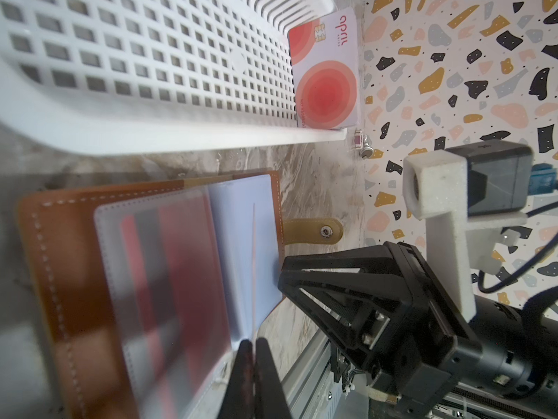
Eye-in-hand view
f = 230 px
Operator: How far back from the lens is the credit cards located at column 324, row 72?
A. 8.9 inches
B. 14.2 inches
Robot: A. 8.9 inches
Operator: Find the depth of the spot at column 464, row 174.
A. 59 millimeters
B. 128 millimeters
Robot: B. 128 millimeters
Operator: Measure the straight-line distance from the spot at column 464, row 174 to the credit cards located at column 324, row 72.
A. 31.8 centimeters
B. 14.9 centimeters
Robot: B. 14.9 centimeters
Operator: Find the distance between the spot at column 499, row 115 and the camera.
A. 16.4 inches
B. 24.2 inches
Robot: B. 24.2 inches
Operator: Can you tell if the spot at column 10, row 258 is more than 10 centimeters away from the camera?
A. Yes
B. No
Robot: B. No
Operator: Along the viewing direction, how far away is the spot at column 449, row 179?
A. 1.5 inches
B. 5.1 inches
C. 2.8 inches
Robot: B. 5.1 inches
